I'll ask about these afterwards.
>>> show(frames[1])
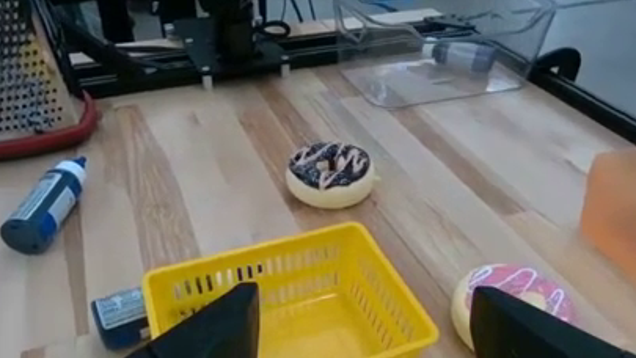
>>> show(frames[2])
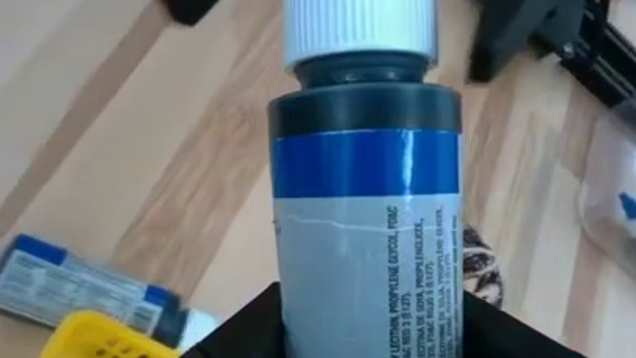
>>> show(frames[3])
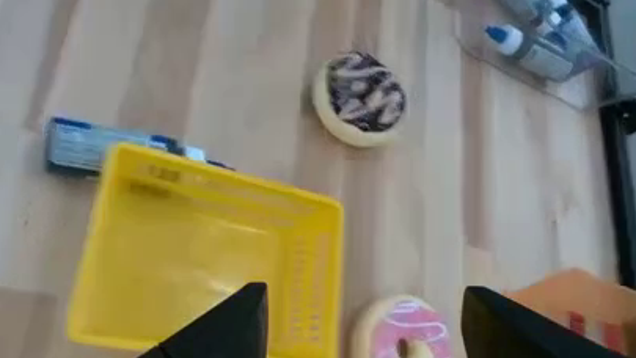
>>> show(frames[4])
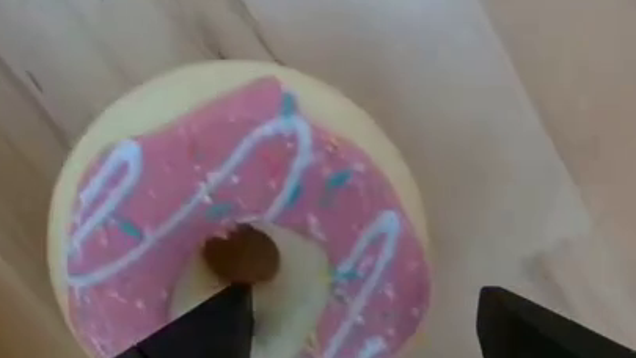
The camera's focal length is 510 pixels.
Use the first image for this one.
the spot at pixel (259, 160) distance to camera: 54 cm
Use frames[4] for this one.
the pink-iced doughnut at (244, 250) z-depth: 11 cm
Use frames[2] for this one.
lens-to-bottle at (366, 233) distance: 8 cm
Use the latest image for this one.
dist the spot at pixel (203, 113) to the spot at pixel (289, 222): 3 cm
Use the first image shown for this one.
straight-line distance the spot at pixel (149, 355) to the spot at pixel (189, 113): 58 cm
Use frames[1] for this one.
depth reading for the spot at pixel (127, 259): 41 cm
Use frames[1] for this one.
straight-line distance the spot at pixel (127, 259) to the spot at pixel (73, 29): 32 cm
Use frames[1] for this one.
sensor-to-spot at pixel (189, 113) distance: 63 cm
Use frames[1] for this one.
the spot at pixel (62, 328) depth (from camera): 35 cm
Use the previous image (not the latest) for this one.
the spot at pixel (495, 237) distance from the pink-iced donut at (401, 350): 17 cm
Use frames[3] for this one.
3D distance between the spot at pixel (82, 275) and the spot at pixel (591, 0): 73 cm
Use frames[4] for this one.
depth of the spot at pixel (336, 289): 10 cm
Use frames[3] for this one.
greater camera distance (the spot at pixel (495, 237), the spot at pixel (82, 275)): the spot at pixel (495, 237)
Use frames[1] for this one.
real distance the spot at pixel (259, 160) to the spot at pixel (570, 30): 379 cm
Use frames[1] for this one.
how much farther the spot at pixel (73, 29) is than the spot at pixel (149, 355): 53 cm
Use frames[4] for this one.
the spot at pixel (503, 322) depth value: 9 cm
